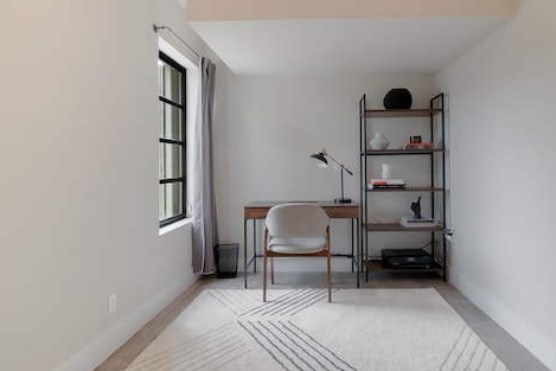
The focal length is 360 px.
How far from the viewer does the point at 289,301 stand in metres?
2.93

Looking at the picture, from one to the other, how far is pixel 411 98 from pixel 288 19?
5.95 ft

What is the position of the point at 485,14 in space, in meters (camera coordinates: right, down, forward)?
(1.28, -1.05, 2.03)

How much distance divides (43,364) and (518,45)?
117 inches

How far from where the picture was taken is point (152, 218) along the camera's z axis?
271cm

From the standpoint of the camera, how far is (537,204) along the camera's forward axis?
1.84m

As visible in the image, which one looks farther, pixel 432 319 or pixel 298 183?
pixel 298 183

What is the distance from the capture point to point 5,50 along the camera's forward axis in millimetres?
1488

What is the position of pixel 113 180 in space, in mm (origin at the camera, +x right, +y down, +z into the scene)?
(-949, -34, 2213)

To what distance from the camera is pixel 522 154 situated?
6.46 feet

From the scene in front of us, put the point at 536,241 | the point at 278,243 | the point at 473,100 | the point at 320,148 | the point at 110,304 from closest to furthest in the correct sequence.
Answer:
1. the point at 536,241
2. the point at 110,304
3. the point at 473,100
4. the point at 278,243
5. the point at 320,148

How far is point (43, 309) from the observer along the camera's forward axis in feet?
5.64

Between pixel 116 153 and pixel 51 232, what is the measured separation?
2.07ft

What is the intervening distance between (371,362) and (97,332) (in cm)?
149

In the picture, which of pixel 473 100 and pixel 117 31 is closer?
pixel 117 31

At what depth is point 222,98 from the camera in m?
3.84

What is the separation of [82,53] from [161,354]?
1683 millimetres

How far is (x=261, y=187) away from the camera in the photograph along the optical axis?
12.6ft

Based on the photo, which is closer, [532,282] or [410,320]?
[532,282]

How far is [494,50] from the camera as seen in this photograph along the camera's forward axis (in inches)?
88.9

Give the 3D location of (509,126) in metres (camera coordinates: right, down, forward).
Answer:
(1.47, -0.38, 2.10)

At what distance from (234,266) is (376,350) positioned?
189 cm

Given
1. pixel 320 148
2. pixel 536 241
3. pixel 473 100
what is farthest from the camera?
pixel 320 148
